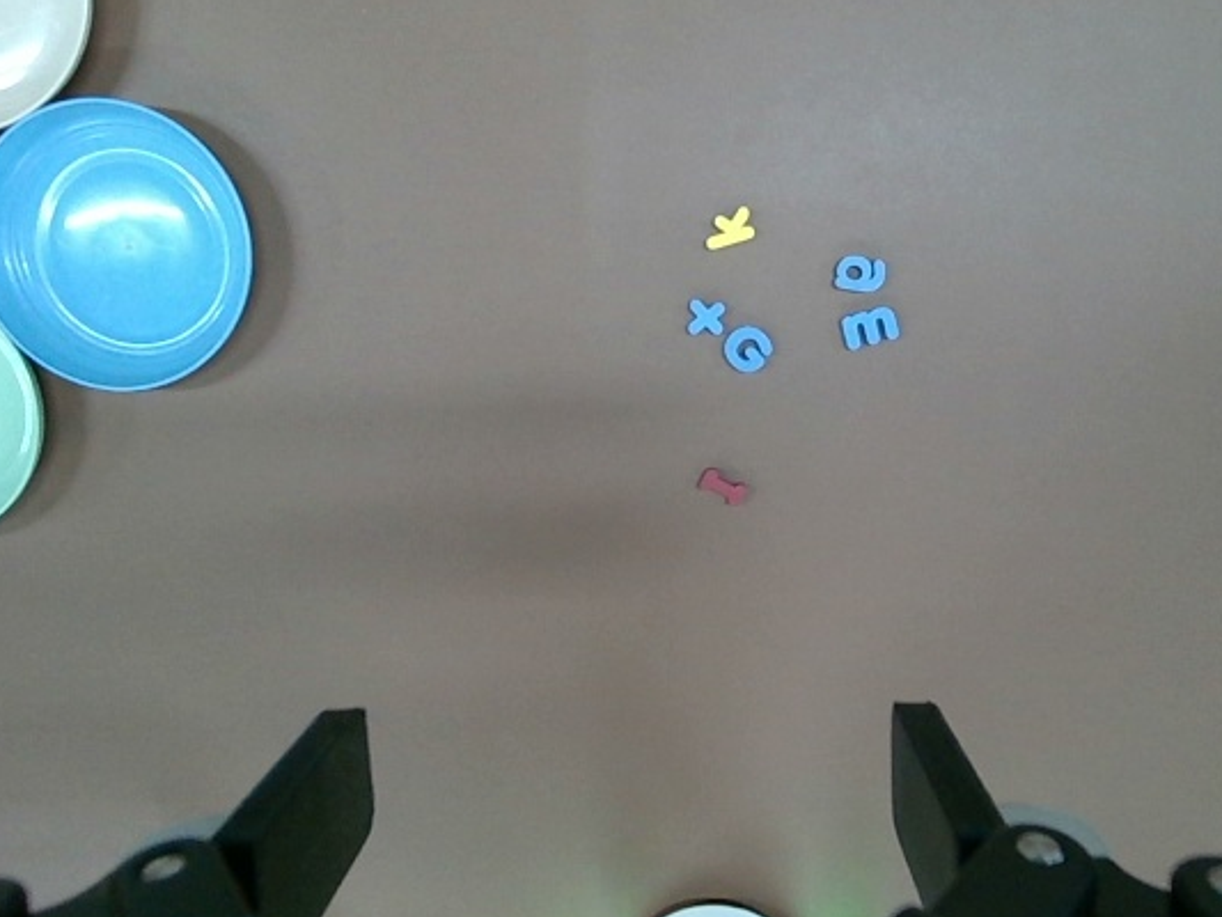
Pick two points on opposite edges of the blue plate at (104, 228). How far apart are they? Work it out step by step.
Real size ≈ 19.7 cm
Edge pixels: (108, 99), (108, 388)
Size in pixels = 388 - 99 = 289 px
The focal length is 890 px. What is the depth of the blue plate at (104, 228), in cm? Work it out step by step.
Depth = focal length · real size / size in pixels = 890 · 19.7 / 289 = 60.7 cm
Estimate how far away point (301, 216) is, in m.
0.621
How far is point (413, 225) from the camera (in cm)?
62.0
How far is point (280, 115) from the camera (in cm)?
60.9
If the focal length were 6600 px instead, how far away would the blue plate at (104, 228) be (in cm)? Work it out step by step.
Depth = focal length · real size / size in pixels = 6600 · 19.7 / 289 = 449.9 cm
